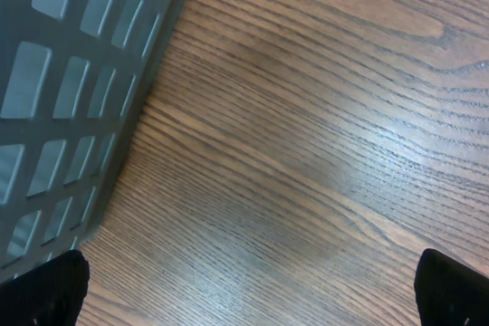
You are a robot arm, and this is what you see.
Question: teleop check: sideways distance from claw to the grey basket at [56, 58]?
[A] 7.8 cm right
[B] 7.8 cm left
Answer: B

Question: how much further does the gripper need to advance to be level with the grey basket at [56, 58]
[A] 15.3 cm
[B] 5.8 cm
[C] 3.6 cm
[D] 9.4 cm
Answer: B

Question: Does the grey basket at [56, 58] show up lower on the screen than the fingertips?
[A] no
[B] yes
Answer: A

